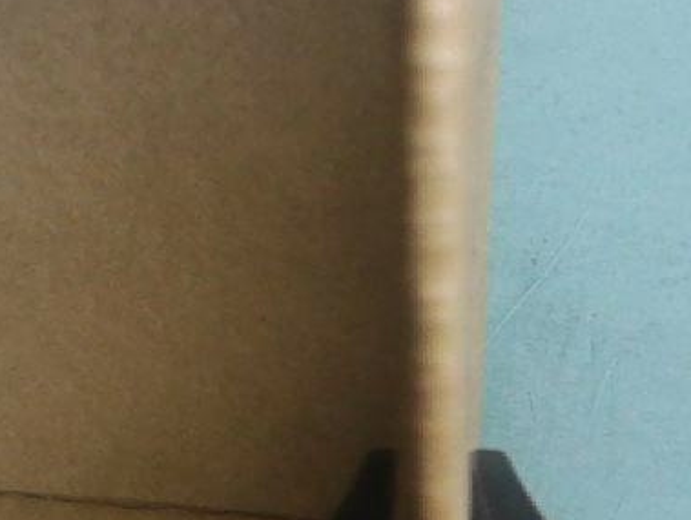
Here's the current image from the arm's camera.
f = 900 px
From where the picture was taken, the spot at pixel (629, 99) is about 37 cm away.
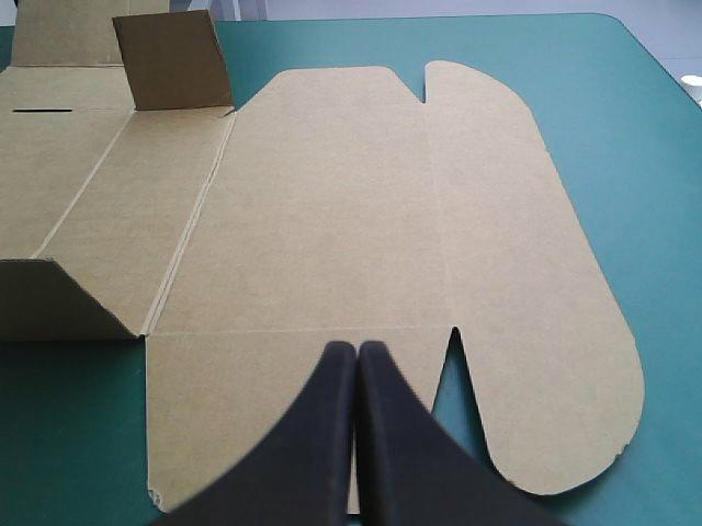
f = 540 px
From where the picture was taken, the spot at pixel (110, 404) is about 29 cm away.
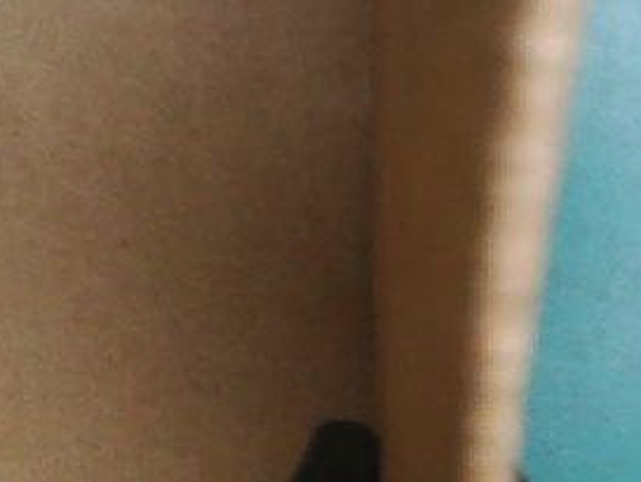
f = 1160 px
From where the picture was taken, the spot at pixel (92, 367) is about 18 cm away.
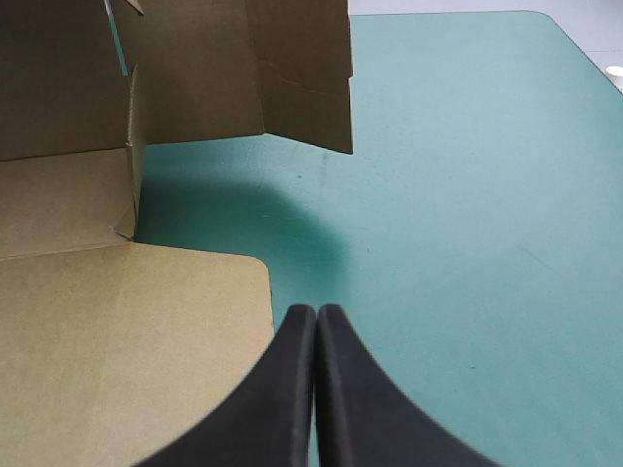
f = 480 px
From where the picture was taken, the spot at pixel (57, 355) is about 29 cm away.
